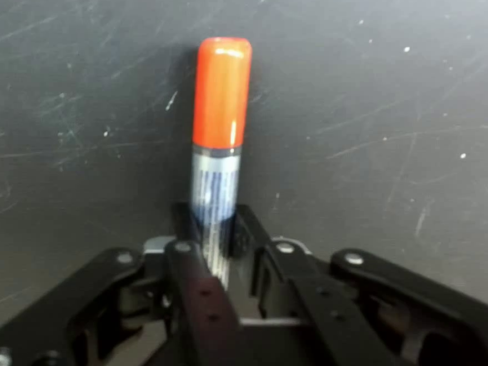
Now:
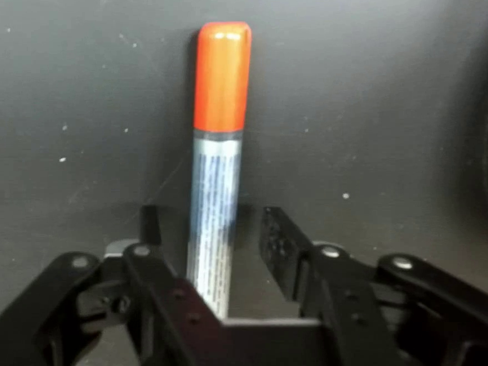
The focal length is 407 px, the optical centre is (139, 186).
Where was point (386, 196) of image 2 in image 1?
out of view
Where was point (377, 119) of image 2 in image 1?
out of view
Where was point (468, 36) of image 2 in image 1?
out of view
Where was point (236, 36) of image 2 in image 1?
moved
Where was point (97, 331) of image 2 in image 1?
on the gripper
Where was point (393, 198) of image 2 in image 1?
out of view
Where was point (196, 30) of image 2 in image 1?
moved
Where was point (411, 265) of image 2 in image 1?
on the gripper
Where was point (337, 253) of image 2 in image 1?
on the gripper
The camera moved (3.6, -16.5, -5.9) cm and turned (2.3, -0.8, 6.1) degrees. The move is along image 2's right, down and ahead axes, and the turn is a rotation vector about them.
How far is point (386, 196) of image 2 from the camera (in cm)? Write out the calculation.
Same point in image 1: out of view, so can't triangulate
Depth by eye ~ 17.7 cm
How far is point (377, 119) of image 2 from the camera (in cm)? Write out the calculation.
Same point in image 1: out of view, so can't triangulate
Depth by eye ~ 16.4 cm
